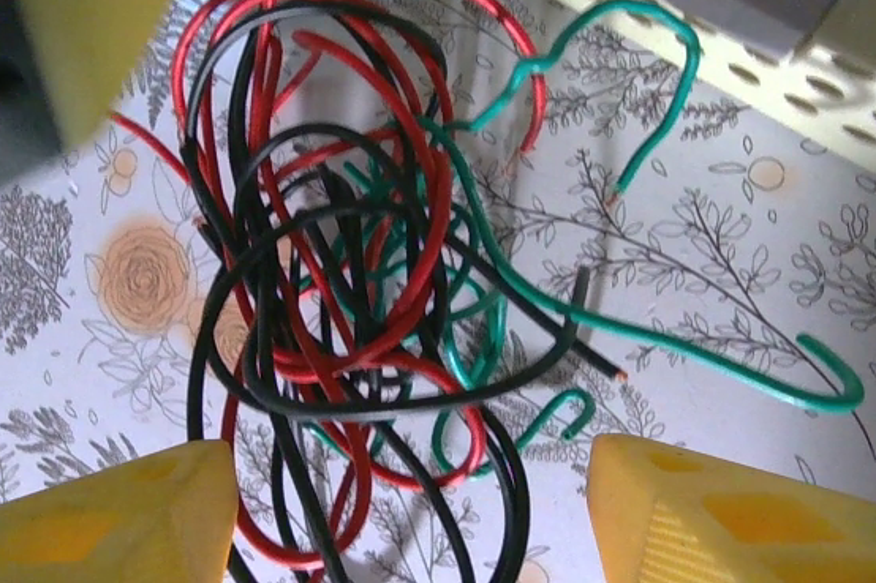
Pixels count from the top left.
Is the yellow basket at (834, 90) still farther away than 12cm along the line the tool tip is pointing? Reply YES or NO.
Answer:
NO.
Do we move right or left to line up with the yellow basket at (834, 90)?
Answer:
Right.
